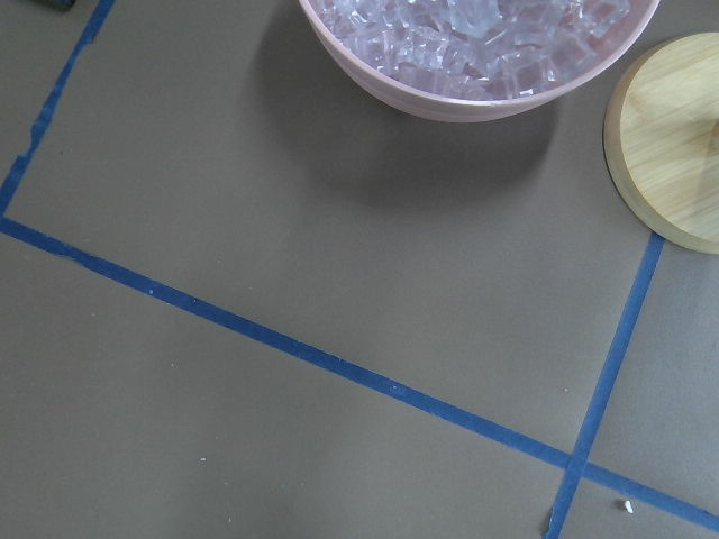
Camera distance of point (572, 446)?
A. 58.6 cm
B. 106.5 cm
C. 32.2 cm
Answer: C
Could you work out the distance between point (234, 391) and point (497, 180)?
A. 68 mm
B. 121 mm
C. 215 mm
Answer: C
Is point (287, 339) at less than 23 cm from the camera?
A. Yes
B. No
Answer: B
